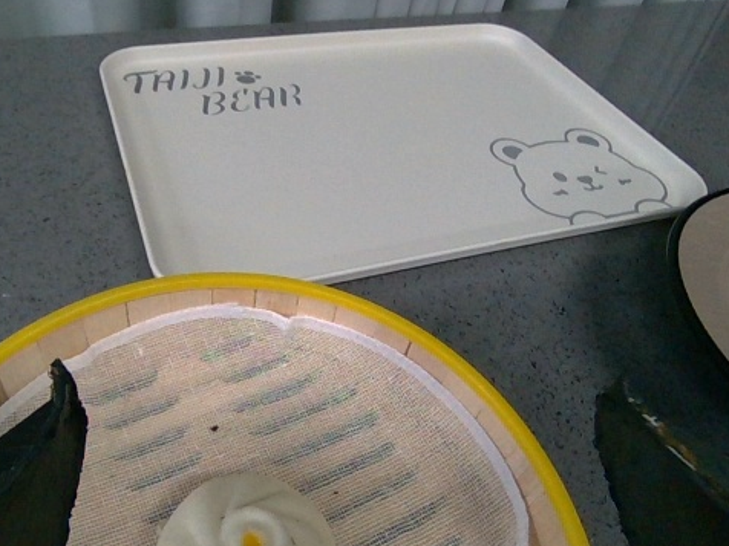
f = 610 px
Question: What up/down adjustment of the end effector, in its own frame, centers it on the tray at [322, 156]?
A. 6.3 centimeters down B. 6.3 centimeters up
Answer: A.

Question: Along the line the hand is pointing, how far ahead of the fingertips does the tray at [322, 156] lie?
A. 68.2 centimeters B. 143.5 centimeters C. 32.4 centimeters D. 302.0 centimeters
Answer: C.

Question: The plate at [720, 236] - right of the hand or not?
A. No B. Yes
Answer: B.

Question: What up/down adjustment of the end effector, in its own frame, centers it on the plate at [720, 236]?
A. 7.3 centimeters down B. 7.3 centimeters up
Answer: A.

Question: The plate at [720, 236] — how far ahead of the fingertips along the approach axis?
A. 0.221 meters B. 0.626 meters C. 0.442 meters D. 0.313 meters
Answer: A.

